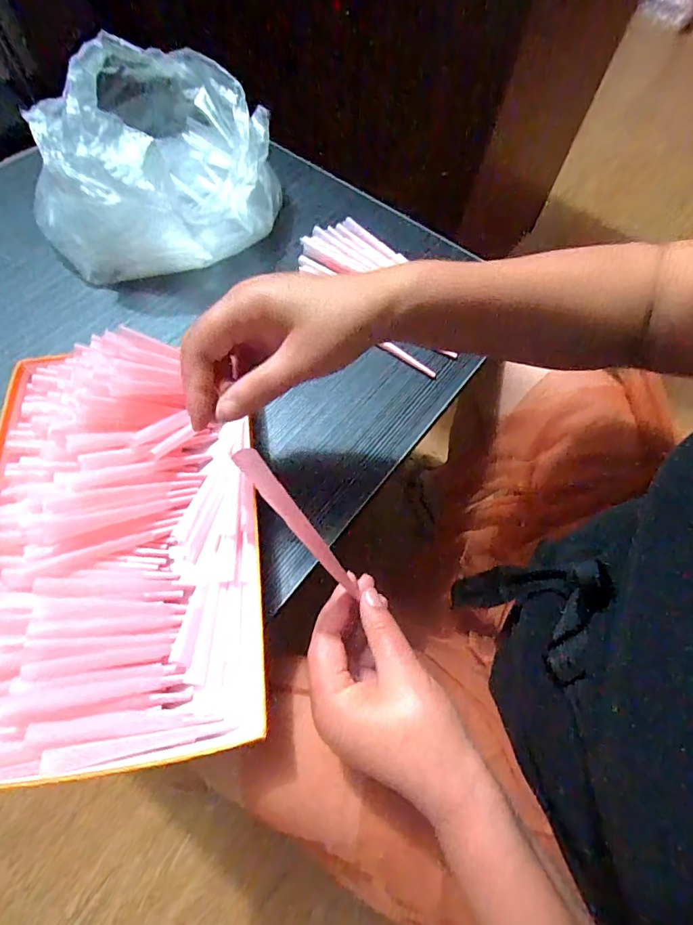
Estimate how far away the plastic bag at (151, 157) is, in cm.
47.3
